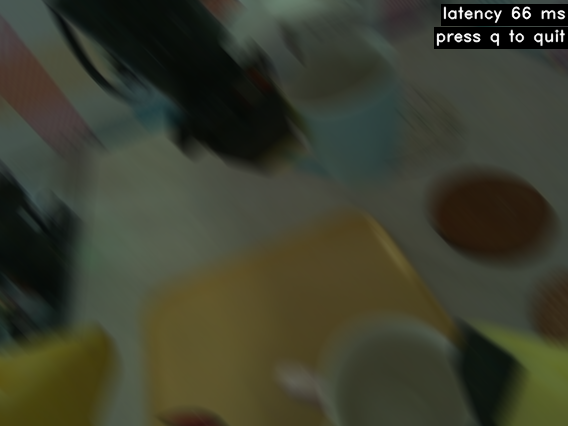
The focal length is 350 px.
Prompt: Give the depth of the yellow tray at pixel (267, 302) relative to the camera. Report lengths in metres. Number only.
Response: 0.35

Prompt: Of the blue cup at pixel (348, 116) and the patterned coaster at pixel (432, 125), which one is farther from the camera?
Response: patterned coaster

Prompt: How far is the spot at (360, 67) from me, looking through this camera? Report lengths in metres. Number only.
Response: 0.26

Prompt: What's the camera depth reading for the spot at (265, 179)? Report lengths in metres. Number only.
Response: 0.47

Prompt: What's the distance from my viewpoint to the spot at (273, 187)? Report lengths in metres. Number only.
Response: 0.46

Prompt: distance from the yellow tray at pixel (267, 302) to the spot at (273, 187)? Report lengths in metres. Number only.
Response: 0.16

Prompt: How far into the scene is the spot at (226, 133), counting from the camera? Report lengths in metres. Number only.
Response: 0.21

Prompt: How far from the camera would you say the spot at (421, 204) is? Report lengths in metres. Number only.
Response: 0.39

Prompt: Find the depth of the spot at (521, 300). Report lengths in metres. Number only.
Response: 0.30

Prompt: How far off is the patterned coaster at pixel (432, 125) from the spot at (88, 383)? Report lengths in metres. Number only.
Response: 0.48

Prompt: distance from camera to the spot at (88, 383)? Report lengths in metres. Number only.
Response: 0.08

